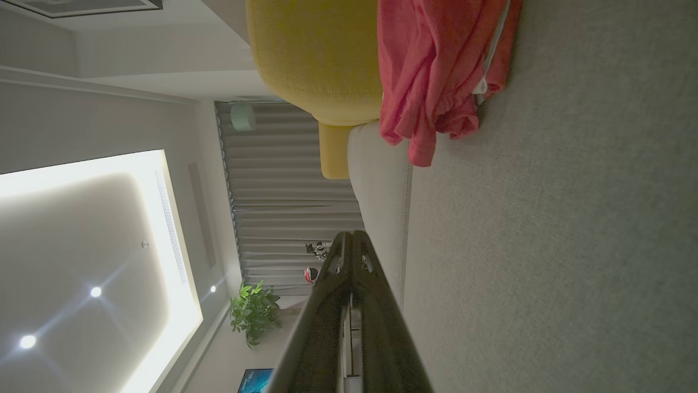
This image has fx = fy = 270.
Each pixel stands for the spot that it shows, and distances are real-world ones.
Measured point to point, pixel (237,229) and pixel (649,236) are 174 inches apart.
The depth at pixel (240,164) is 151 inches.
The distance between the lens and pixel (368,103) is 23 inches.
